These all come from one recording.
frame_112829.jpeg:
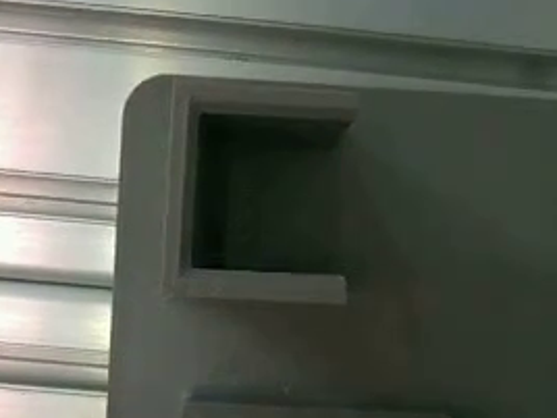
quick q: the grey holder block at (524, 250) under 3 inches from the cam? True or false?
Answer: false
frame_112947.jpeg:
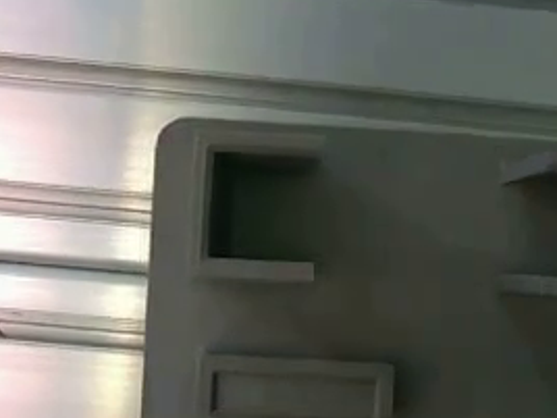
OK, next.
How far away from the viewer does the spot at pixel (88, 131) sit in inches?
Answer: ~10.2 inches
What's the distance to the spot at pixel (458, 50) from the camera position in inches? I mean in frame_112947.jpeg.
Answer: ~10.4 inches
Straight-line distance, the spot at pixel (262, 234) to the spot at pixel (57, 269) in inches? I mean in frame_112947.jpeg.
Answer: ~2.6 inches
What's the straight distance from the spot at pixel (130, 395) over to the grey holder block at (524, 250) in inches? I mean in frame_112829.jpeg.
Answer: ~3.7 inches
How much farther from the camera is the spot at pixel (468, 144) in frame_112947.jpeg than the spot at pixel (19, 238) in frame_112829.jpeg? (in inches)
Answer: 2.7 inches
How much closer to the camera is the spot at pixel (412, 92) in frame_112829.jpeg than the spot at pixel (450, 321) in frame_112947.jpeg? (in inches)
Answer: 2.6 inches
